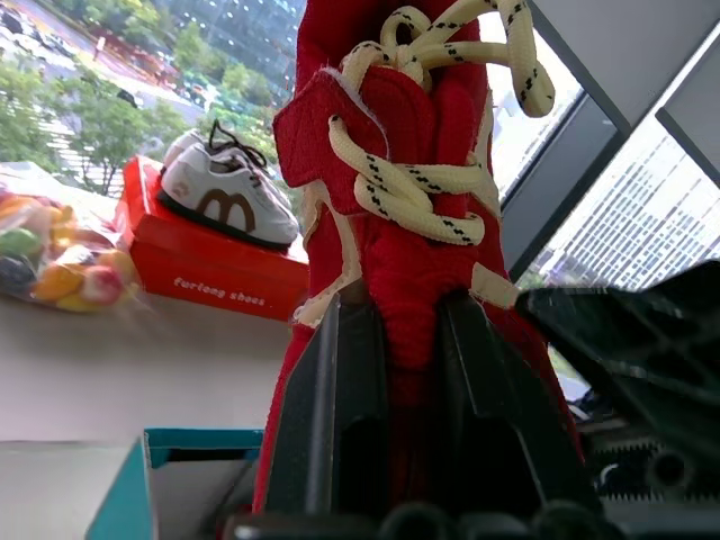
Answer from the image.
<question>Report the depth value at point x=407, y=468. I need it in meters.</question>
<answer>I'd say 0.070 m.</answer>
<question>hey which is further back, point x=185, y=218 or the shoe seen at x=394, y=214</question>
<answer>Point x=185, y=218, by depth.</answer>
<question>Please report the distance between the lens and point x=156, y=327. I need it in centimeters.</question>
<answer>The depth is 39.8 cm.</answer>
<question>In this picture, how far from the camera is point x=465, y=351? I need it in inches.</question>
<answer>Point x=465, y=351 sits about 2.6 in away.</answer>
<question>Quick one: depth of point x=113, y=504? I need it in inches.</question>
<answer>Depth: 7.4 in.</answer>
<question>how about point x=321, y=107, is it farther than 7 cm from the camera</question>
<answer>Yes.</answer>
